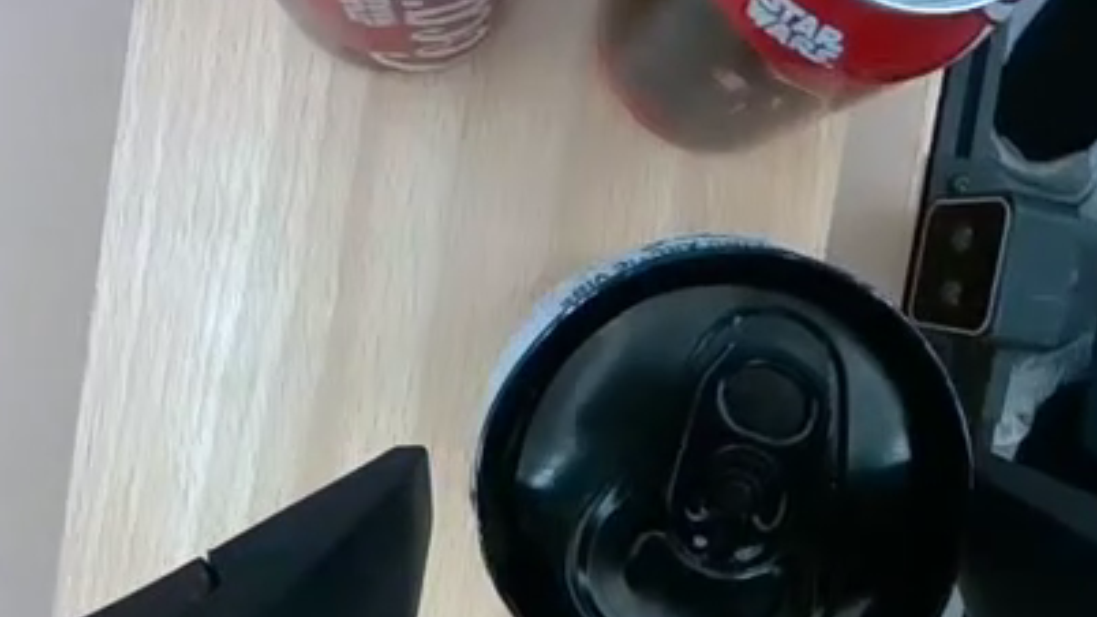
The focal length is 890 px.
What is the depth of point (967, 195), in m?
0.28
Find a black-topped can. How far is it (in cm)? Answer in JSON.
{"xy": [721, 484], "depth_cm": 9.4}
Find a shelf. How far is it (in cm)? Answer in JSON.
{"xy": [244, 268], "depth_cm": 23.9}
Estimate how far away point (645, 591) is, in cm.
9.5
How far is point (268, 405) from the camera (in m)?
0.24
